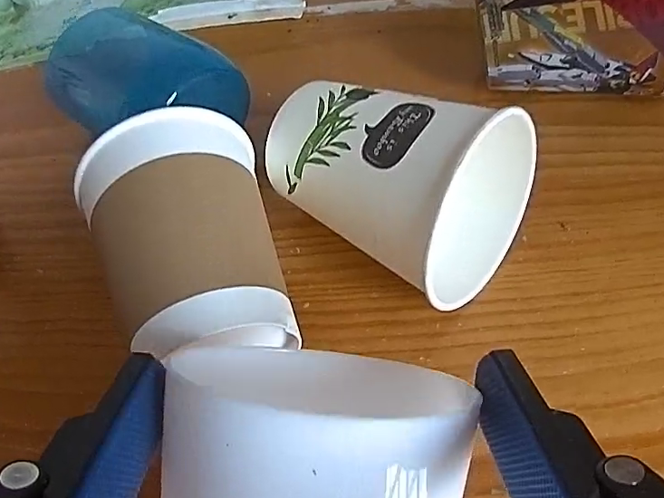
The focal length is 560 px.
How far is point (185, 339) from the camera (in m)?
0.149
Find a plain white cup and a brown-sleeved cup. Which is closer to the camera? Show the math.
Plain white cup: at (312, 471), depth ≈ 8.5 cm
Brown-sleeved cup: at (167, 189), depth ≈ 17.1 cm
Comparison: 8.5 < 17.1
Closer: plain white cup
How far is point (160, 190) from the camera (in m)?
0.171
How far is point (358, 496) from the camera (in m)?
0.085
